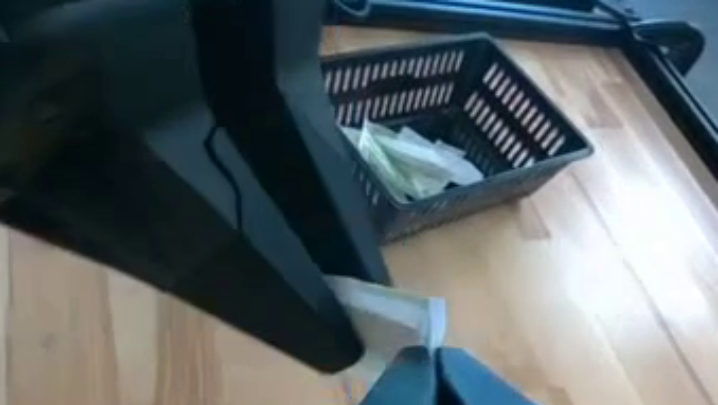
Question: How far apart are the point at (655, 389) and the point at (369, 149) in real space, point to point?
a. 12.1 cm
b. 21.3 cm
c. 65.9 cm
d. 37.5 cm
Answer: b

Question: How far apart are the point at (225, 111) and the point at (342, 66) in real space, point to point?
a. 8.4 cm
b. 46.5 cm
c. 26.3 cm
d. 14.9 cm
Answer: c

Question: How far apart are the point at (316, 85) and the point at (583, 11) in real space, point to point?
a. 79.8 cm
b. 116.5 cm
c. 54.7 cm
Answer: c

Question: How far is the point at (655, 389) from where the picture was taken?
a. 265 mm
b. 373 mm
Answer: b

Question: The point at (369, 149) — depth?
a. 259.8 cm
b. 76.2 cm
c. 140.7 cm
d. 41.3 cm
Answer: d

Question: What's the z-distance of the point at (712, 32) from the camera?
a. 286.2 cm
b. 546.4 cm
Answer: a

